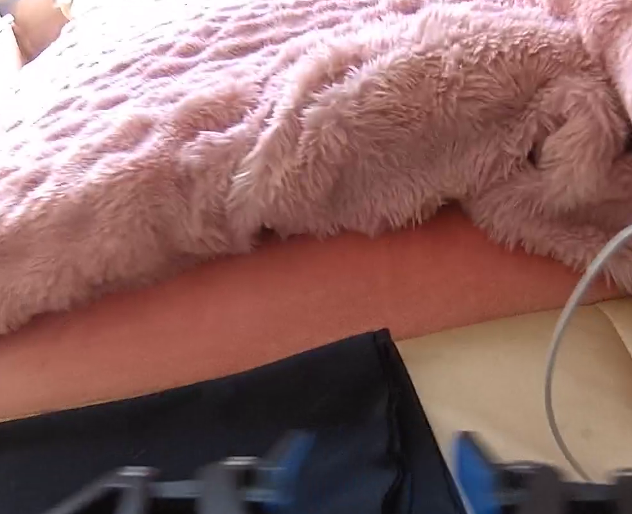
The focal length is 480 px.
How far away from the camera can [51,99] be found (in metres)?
0.719

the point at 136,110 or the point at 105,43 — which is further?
the point at 105,43

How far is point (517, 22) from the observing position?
0.817 ft

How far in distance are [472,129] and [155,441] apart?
23.9 cm

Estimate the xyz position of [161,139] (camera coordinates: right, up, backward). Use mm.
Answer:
(-111, 85, -322)

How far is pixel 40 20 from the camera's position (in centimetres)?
167.1

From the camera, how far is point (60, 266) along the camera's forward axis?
322mm

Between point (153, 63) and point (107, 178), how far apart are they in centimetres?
36.6

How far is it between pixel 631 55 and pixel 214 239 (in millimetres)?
268

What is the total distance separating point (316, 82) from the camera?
0.286m

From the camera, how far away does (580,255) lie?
243 millimetres

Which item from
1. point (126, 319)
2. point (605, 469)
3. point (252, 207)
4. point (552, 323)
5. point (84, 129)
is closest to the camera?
point (605, 469)

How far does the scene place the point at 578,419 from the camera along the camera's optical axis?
0.194 m

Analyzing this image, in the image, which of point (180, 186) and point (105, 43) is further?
point (105, 43)

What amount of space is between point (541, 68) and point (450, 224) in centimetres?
11.5

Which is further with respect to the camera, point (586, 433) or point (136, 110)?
point (136, 110)

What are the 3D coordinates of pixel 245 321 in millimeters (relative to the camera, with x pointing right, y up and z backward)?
(-46, -41, -304)

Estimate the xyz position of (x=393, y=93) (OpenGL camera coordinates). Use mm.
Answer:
(41, 94, -259)

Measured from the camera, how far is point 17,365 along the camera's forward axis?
343mm

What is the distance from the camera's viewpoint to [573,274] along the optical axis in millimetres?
253

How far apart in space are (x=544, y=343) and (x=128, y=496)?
221 mm

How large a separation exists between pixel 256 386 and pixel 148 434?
0.216 ft

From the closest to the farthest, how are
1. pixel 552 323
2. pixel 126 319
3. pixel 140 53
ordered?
pixel 552 323
pixel 126 319
pixel 140 53
